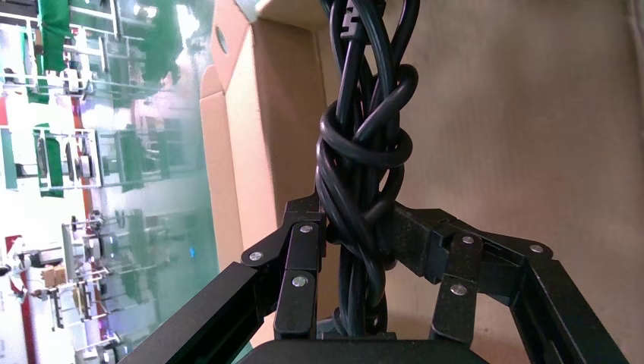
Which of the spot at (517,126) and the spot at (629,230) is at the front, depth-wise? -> the spot at (629,230)
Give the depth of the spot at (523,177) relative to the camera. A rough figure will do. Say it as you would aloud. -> six inches
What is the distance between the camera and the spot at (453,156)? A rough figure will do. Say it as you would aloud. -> seven inches
